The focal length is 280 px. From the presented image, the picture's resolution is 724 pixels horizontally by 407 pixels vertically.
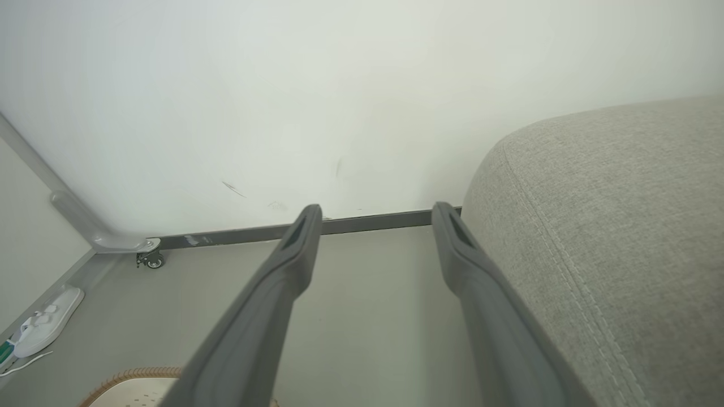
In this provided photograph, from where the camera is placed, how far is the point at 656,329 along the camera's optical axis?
0.115 meters

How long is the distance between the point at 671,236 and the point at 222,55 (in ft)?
1.817

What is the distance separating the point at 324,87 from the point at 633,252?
17.32 inches

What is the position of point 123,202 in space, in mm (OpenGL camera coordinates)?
(-584, 0, -680)

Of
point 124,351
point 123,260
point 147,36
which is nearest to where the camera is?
point 147,36

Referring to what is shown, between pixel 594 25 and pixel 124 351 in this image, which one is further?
pixel 124 351

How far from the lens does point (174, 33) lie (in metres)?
0.431

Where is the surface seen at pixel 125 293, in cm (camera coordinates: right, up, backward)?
(-57.2, -22.3, -67.0)

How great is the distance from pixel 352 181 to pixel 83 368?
0.655m

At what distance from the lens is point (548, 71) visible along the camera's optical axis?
0.417 m

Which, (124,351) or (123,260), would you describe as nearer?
(124,351)

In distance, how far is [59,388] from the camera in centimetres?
50.3

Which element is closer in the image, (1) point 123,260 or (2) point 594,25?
(2) point 594,25

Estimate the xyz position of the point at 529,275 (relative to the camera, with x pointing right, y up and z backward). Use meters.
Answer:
(0.112, -0.048, -0.184)

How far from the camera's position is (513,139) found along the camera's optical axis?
0.274 metres

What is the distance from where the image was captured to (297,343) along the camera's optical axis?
0.490 meters

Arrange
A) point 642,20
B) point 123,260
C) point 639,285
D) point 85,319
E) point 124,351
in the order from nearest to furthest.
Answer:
1. point 639,285
2. point 642,20
3. point 124,351
4. point 85,319
5. point 123,260

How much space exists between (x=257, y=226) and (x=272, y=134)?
0.876 feet

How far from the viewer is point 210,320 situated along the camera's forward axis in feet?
1.846

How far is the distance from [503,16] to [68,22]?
0.680m

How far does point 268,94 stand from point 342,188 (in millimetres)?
231

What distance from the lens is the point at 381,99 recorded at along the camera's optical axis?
1.544 ft

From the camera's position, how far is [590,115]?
254mm
